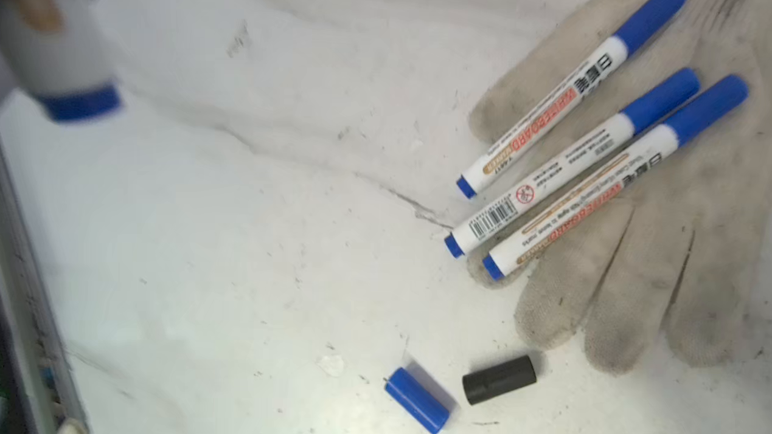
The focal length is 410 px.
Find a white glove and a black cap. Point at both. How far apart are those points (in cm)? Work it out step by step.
White glove: pixel (677, 233), depth: about 18.8 cm
Black cap: pixel (491, 382), depth: about 19.4 cm
Difference in the image plane: about 10.7 cm
Depth difference = 19.4 - 18.8 = 0.6 cm
Distance = sqrt(difference in the image plane^2 + depth difference^2) = sqrt(10.7^2 + 0.6^2) = 10.7 cm
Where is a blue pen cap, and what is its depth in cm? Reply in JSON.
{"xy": [710, 106], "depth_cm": 18.4}
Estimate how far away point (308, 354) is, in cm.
24.0
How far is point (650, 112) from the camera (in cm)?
19.2
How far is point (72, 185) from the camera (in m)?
0.337
